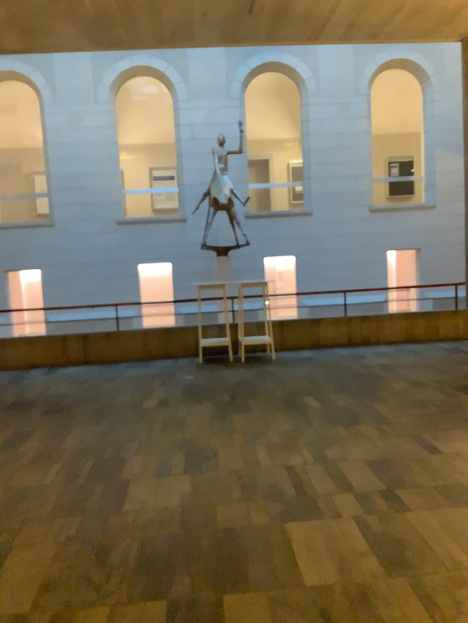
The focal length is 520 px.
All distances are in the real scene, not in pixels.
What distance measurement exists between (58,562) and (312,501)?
1.50 m

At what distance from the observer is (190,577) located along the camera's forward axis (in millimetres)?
2551

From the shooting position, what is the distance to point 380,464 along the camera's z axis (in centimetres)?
374

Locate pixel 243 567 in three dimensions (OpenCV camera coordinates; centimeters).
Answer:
(5, 131, 261)

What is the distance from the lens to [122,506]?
3.29 metres

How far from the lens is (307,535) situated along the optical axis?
2.85m

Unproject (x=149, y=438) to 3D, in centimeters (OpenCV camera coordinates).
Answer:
(-72, 115, 449)

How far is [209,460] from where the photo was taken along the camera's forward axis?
396 cm

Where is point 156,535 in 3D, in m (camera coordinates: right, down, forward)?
(-0.43, 1.29, 2.92)

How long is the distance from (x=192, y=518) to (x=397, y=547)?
1.16 m

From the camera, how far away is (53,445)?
4.43 meters

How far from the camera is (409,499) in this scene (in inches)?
127

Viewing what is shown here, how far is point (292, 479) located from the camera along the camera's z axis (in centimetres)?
357

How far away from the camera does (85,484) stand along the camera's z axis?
3.63 meters
